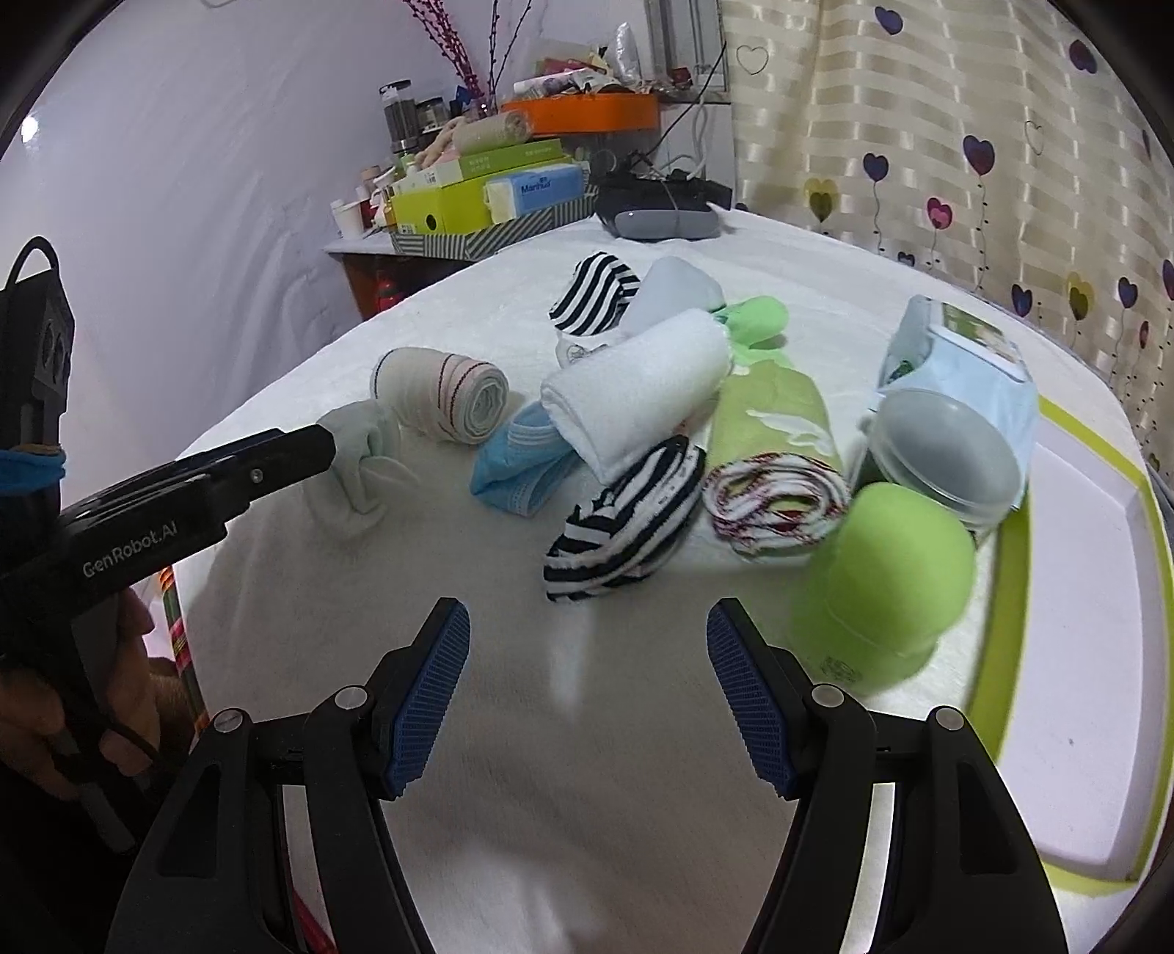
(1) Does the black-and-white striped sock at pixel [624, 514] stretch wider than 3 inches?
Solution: no
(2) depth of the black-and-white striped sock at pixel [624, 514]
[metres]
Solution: 0.160 metres
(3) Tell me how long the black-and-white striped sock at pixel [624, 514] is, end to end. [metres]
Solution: 0.074 metres
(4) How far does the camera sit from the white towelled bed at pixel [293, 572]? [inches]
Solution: 7.5 inches
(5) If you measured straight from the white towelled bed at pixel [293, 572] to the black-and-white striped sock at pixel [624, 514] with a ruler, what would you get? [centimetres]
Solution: 16.6 centimetres
